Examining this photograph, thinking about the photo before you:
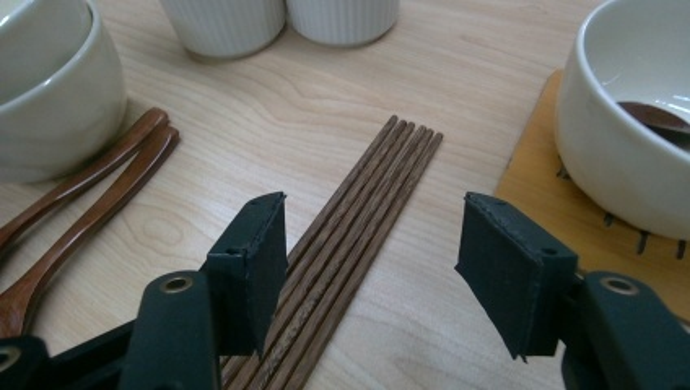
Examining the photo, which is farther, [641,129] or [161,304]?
[641,129]

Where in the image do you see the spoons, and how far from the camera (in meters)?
[93, 221], 0.181 meters

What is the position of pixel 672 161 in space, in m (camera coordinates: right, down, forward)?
(0.105, -0.011, 0.112)

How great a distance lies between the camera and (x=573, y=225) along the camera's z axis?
0.170m

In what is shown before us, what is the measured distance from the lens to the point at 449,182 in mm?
192

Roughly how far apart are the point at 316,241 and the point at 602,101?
0.129 metres

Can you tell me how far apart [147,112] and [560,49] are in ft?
0.930

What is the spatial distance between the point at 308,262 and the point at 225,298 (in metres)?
0.097

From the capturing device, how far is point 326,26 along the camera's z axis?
243 millimetres

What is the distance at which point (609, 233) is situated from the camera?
6.57 inches

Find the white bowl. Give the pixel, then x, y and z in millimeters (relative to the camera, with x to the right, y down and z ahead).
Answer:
(627,122), at (96, -25, 119)

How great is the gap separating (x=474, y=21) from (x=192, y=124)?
0.220m

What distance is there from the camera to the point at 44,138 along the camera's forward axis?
0.559 feet

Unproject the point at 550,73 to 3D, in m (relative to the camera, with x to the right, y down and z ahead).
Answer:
(0.138, -0.081, 0.234)

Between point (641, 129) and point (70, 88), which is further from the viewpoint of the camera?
point (70, 88)

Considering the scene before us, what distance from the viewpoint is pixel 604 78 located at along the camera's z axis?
18.1 cm

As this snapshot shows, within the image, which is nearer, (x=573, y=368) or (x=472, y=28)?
(x=573, y=368)

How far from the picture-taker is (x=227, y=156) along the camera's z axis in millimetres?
210

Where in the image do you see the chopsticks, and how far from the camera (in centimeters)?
(358,212), 18.2 centimeters

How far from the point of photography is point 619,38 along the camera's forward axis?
16.9 centimetres

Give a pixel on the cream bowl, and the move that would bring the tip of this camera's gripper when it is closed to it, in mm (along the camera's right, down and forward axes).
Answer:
[49, 90], offset (-141, -54, 45)
